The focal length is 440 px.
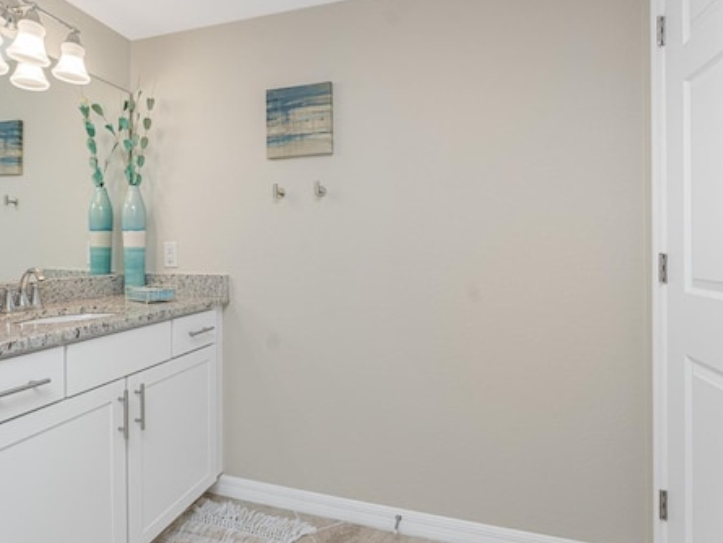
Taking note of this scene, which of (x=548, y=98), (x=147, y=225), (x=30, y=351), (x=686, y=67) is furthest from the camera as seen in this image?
(x=147, y=225)

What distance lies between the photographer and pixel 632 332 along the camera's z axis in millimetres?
1672

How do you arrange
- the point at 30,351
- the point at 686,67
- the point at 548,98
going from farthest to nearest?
1. the point at 548,98
2. the point at 686,67
3. the point at 30,351

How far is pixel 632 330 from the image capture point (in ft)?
5.49

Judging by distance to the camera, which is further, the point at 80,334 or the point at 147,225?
the point at 147,225

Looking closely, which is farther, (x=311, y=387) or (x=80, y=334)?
(x=311, y=387)

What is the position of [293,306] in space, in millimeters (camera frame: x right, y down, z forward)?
(-324, 159, 2007)

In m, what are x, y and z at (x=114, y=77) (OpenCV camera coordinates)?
(-1.25, -0.98, 2.09)

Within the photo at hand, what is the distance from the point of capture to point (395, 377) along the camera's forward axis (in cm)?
190

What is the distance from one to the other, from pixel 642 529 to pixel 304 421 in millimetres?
1333

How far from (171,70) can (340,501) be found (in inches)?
87.7

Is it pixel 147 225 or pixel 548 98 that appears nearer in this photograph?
pixel 548 98

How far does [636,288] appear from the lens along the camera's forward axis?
65.3 inches

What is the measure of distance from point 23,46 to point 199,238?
3.33ft

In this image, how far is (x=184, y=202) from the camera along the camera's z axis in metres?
2.12

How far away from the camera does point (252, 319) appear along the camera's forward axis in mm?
2058

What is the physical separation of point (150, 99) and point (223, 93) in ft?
1.34

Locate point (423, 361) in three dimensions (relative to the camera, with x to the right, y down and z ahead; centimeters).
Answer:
(25, 38, 187)

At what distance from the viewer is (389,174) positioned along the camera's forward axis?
187 cm

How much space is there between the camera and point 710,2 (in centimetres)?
125

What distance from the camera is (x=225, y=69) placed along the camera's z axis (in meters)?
2.06

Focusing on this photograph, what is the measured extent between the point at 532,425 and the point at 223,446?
1401 millimetres

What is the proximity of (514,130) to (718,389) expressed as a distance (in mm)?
1054
